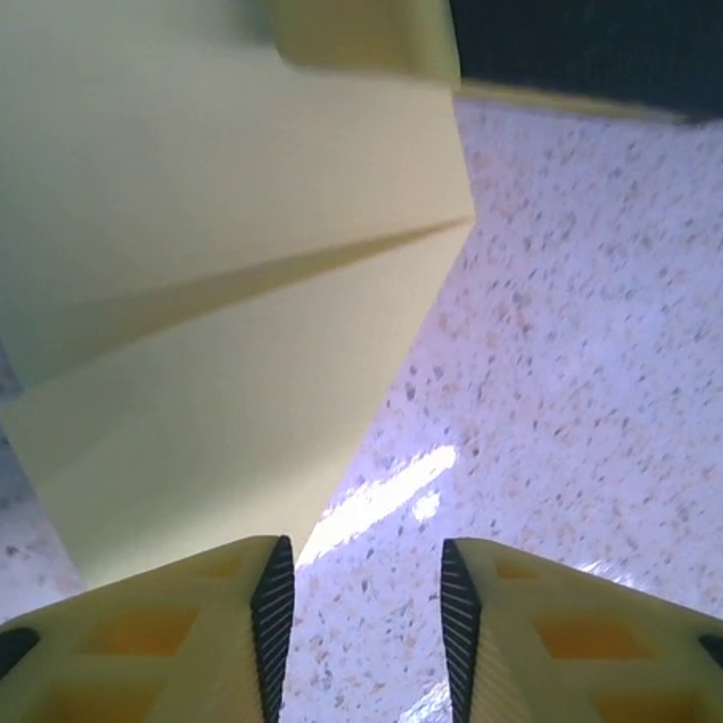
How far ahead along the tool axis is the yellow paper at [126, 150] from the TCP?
6.4 cm
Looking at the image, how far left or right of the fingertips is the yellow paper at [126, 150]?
5.1 cm left
